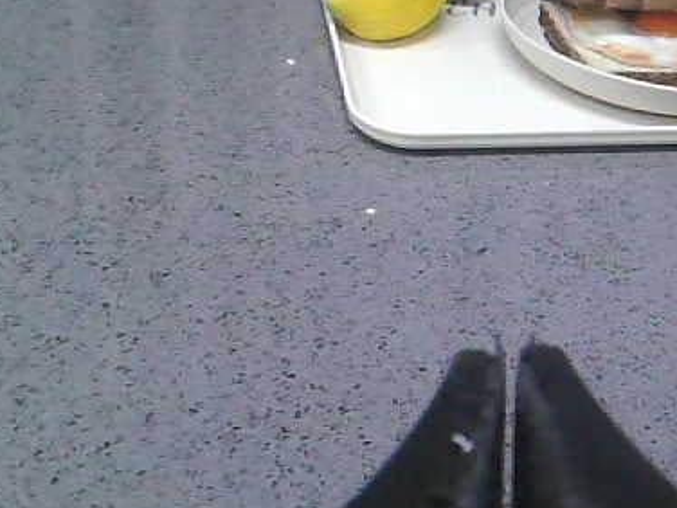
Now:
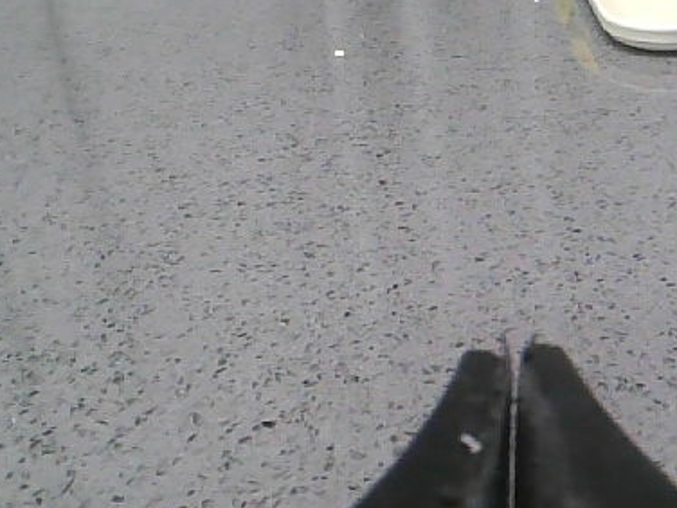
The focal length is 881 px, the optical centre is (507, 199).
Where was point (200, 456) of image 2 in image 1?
out of view
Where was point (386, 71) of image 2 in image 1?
[123, 146]
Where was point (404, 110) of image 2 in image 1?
[138, 205]
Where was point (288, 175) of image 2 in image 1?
[5, 288]
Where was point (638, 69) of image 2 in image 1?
[377, 169]
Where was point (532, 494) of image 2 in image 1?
on the gripper
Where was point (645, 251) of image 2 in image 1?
[351, 402]
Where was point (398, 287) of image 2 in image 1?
[111, 442]
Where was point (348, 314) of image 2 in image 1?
[57, 477]
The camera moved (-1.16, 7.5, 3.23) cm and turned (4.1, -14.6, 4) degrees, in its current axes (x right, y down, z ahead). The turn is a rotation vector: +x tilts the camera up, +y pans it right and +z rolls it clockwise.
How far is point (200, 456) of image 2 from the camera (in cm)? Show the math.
Same point in image 1: out of view, so can't triangulate
Estimated depth ≈ 20.0 cm
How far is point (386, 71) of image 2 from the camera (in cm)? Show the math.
Same point in image 1: (123, 146)
Lens distortion: small
Corrected for the turn = (123, 146) rotated by (-4.1, 14.6, -4) degrees = (368, 228)
Shift in y = 228 − 71 = 157 px
Pixels from centre = 228 − 199 = 29 px
Depth = (focal length × move down − pixels from centre × move ahead) ÷ shift = (881 × 7.5 − 29 × 3.23) ÷ 157 = (6607.5 − 93.67) ÷ 157 = 6513.83 ÷ 157 = 41.5 cm
